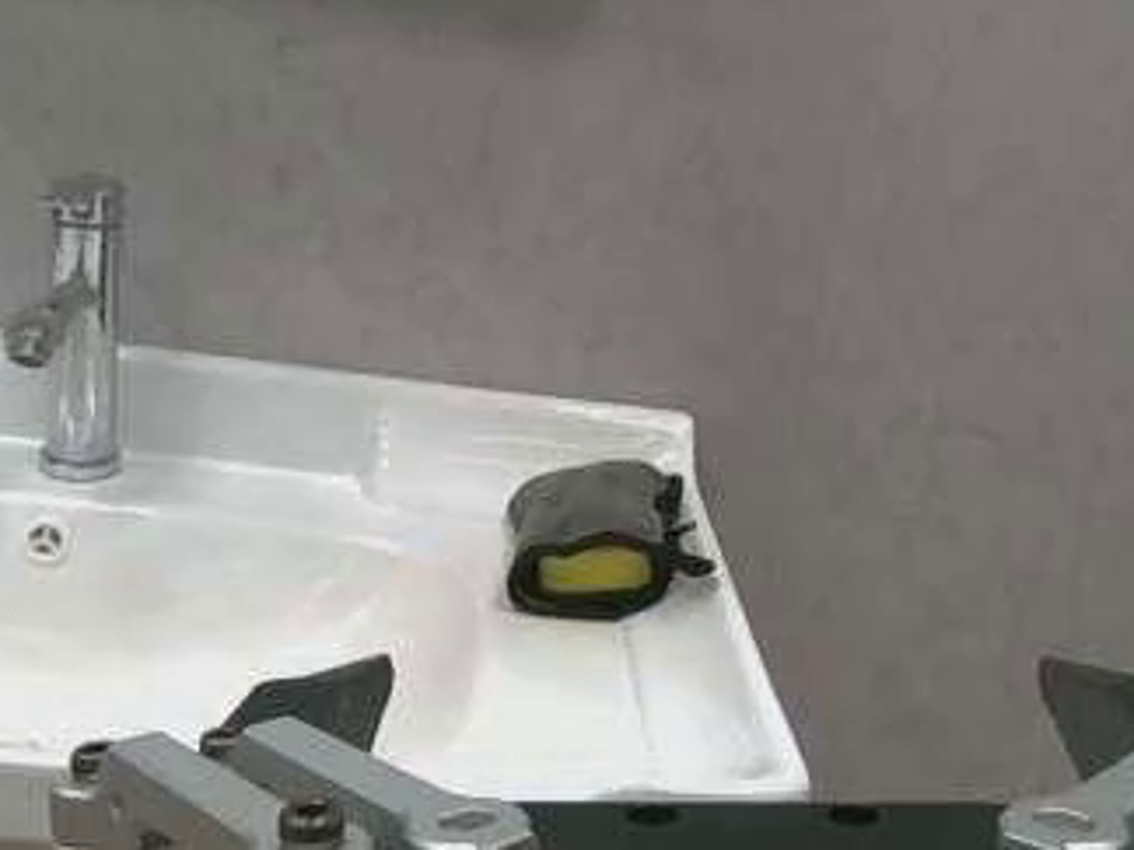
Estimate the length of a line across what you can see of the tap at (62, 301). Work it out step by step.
Physical size ≈ 16.5 cm
Edges: (60, 477), (64, 180)
Apparent size = √((64 − 60)² + (477 − 180)²) = 297 px
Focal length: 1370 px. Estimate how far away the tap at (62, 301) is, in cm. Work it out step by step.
Distance from the camera = focal length × physical size / apparent size = 1370 × 16.5 / 297 = 76.1 cm
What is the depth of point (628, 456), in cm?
80.6
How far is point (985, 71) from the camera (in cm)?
77.2
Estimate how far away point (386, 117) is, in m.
0.757
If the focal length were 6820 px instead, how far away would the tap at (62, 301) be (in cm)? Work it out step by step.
Distance from the camera = focal length × physical size / apparent size = 6820 × 16.5 / 297 = 378.9 cm
